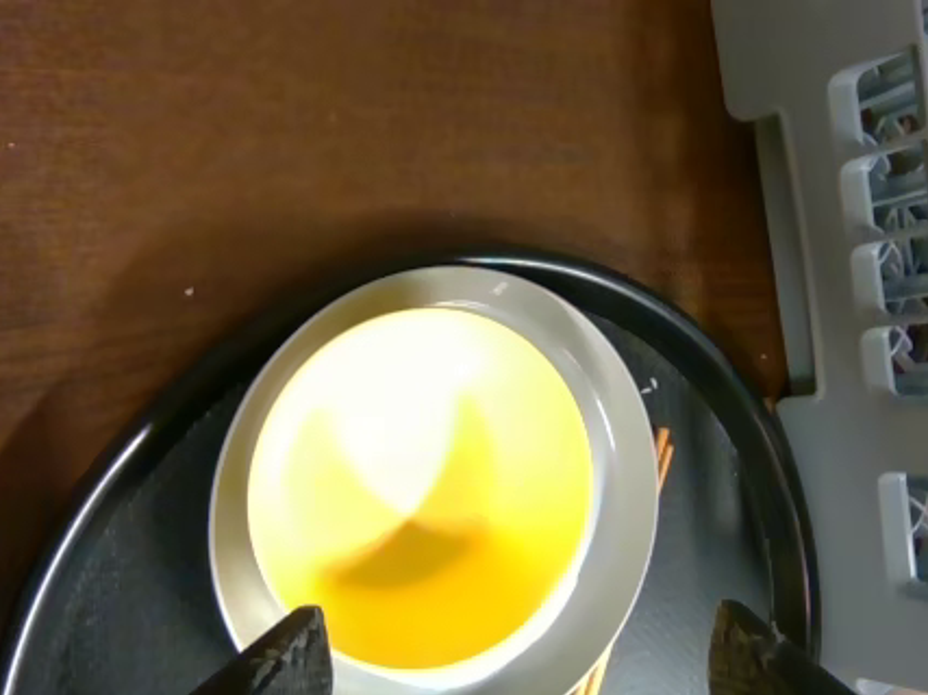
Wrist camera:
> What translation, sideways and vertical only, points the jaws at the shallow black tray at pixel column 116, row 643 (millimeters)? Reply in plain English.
Go 135 millimetres left and 105 millimetres down.
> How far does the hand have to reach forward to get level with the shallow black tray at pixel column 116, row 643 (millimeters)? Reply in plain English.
Around 101 millimetres to go.
